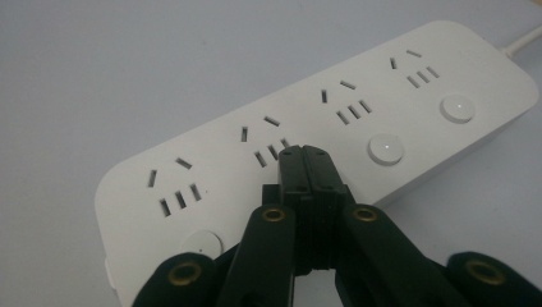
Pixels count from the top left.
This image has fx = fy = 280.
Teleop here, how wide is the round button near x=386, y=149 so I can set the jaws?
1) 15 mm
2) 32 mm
1
